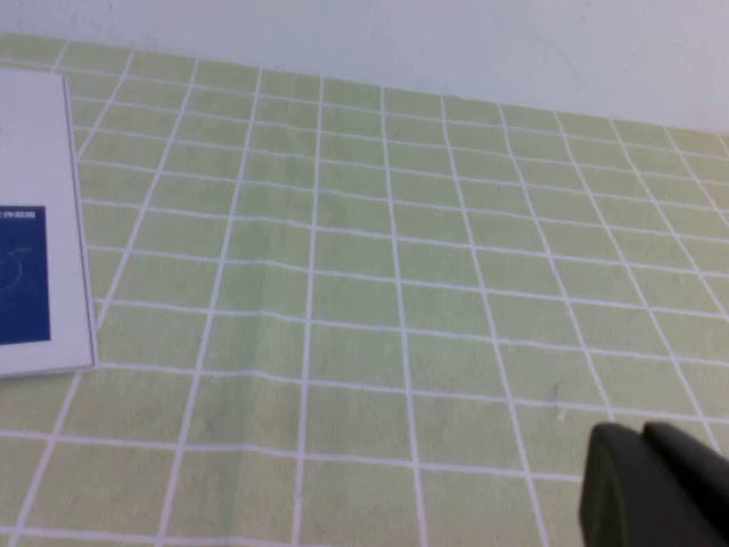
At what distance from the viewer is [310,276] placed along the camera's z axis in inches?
14.88

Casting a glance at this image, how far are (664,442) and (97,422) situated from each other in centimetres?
23.9

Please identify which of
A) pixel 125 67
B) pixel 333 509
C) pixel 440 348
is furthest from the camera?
pixel 125 67

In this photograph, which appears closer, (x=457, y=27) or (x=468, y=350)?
(x=468, y=350)

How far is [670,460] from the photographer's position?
0.099m

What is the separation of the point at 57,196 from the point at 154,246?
0.215 feet

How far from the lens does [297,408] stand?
308mm

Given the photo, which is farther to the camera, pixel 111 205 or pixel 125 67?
pixel 125 67

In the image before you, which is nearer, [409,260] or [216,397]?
[216,397]

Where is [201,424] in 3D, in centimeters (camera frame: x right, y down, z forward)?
(-6.8, 5.8, 29.3)

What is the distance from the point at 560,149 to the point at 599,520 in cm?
47.2

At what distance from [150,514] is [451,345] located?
0.546 ft

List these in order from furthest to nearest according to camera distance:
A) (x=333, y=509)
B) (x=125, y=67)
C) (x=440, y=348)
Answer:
(x=125, y=67) > (x=440, y=348) > (x=333, y=509)

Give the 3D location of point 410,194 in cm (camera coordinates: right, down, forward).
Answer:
(3.2, -6.3, 45.9)

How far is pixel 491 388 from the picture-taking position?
337mm

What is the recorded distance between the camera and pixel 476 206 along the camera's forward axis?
1.508 ft

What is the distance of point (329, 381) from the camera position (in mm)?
323

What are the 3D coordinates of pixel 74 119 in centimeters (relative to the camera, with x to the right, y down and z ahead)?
(-18.9, -11.1, 45.8)

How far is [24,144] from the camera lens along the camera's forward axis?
0.420 meters

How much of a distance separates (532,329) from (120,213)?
238 millimetres

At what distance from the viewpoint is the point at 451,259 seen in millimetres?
411

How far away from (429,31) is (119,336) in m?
0.358

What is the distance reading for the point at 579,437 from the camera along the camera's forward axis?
0.322m
